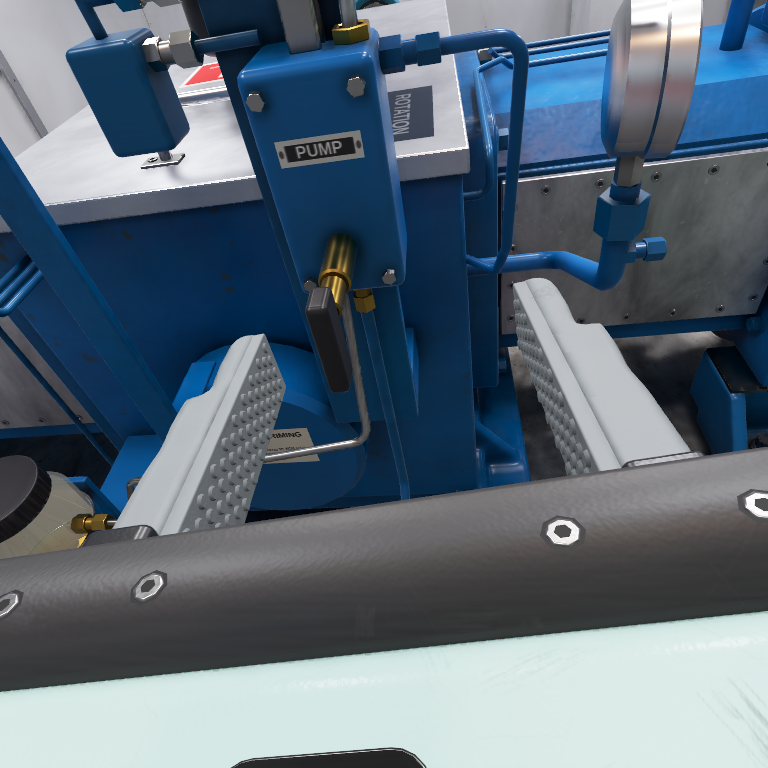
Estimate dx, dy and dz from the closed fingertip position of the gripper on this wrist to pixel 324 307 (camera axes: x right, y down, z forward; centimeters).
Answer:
(-2.6, -1.8, 6.0)

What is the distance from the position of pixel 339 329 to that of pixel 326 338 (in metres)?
0.01

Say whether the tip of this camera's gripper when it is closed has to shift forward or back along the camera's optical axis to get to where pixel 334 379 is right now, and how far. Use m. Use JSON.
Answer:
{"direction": "forward", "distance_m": 0.085}

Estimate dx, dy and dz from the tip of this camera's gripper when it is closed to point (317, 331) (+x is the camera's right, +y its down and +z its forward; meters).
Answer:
(-0.030, -0.009, 0.066)

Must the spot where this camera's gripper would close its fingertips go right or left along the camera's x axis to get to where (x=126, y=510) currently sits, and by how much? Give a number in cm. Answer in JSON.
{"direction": "left", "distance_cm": 5.1}

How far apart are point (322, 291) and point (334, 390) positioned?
48mm

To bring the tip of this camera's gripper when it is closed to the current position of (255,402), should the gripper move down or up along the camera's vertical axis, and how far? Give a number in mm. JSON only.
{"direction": "down", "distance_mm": 18}

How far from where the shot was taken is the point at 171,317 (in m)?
0.48

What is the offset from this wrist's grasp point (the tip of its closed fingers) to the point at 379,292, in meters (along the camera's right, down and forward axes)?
(-0.005, -0.049, 0.205)

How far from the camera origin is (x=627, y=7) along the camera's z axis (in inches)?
8.94

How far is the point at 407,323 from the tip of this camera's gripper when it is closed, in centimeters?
32.3

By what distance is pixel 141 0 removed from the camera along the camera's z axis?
233 millimetres

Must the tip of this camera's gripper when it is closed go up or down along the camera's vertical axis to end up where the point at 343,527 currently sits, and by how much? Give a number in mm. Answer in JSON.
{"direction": "down", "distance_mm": 31}

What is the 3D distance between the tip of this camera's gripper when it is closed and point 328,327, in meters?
0.07

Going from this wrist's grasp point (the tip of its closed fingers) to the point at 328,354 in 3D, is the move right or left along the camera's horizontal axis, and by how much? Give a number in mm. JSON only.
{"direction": "left", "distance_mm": 26}

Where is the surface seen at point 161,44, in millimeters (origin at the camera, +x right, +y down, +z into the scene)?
(-105, -160, 245)

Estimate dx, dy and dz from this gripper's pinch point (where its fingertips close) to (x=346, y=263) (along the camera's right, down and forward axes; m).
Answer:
(-0.020, -0.045, 0.098)

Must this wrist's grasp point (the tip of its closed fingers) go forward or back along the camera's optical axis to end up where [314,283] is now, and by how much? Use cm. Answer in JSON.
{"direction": "forward", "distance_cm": 13.4}

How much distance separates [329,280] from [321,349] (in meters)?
0.04

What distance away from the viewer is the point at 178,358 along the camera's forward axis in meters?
0.52
